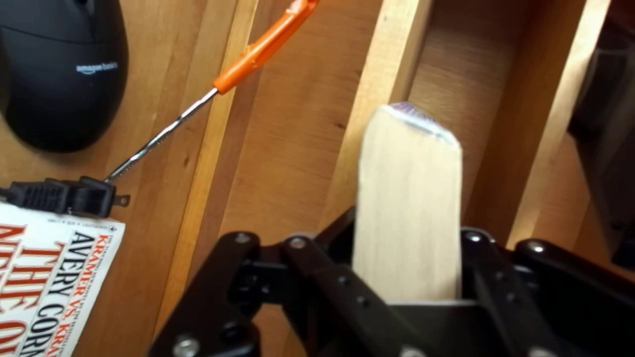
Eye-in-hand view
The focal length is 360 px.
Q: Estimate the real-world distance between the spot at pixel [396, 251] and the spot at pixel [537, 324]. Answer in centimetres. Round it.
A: 5 centimeters
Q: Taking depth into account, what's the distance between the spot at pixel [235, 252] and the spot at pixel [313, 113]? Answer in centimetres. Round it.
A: 24 centimeters
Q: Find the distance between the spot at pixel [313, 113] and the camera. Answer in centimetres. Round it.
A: 34 centimeters
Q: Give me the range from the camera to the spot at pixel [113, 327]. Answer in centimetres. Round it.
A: 28 centimeters
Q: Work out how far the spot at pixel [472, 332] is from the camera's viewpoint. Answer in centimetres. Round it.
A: 9 centimeters
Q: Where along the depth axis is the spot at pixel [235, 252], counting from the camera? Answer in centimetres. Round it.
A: 11 centimeters
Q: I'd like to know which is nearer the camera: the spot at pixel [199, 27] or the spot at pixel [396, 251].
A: the spot at pixel [396, 251]
